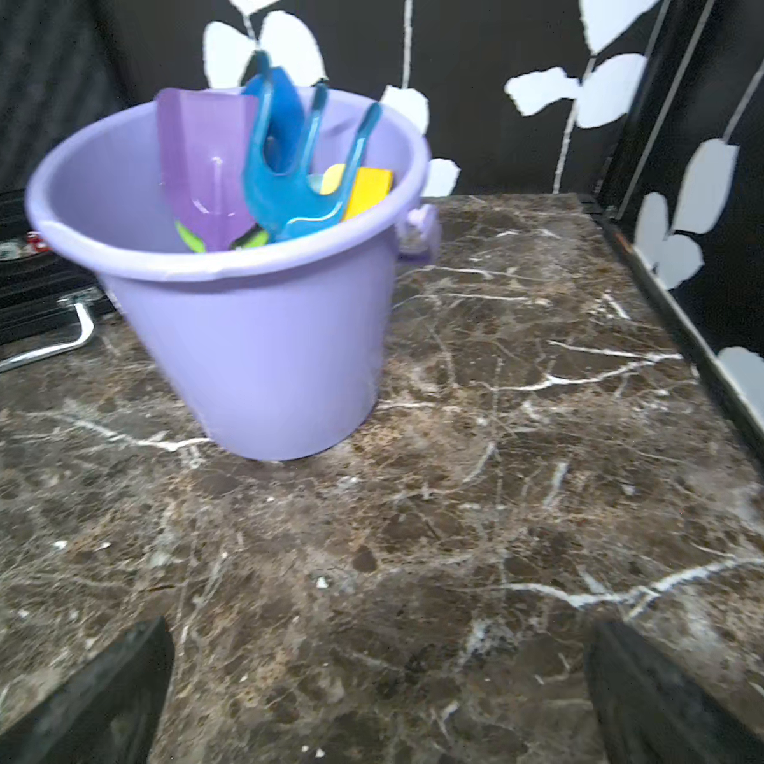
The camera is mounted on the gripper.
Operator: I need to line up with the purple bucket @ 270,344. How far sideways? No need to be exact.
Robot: left 5 centimetres
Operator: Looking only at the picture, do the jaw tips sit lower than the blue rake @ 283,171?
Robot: yes
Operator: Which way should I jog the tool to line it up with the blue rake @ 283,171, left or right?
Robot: left
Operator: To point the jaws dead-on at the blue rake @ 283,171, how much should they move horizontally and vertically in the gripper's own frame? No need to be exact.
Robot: left 7 centimetres / up 8 centimetres
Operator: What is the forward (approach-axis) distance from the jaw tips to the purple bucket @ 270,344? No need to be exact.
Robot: ~15 centimetres
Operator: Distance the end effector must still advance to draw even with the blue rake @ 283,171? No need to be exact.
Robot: ~28 centimetres
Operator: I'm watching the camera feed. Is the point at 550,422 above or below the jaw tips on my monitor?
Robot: above
